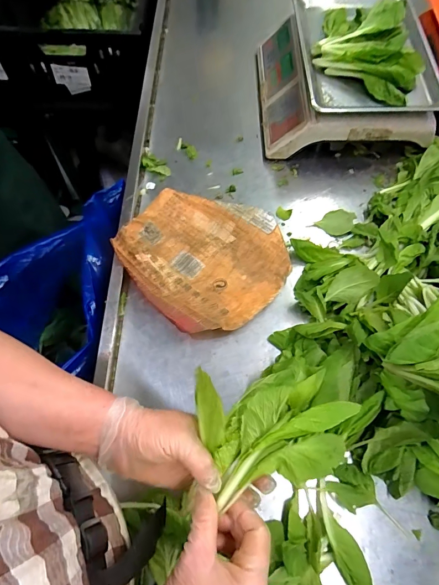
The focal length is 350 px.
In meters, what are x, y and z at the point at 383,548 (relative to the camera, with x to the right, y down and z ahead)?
(0.213, 0.331, 0.432)

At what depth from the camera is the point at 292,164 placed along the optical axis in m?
0.690

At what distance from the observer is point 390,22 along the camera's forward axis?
636 millimetres

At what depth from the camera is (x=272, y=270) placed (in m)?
0.589

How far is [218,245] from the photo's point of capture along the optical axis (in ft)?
2.019

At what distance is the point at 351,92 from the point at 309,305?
385mm

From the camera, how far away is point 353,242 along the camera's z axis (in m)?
0.616

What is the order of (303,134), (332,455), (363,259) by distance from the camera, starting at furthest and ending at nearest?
1. (303,134)
2. (363,259)
3. (332,455)

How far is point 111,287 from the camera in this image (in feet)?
1.836

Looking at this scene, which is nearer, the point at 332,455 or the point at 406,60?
the point at 332,455

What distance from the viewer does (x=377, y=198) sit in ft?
2.038

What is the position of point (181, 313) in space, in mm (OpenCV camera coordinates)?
(-58, 33, 526)

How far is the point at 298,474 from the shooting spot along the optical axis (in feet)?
0.995

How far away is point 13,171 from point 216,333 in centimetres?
56.2

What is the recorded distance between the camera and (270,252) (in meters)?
0.597

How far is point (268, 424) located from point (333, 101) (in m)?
0.556

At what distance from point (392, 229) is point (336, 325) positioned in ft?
0.702

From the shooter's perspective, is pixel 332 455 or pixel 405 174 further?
pixel 405 174

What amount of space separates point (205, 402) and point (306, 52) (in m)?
0.677

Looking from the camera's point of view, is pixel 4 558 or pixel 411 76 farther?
pixel 411 76

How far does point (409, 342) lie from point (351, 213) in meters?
0.317

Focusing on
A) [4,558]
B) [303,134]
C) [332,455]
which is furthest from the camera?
[303,134]

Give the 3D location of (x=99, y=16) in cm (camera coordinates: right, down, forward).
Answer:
(-37.4, -85.7, 114.3)
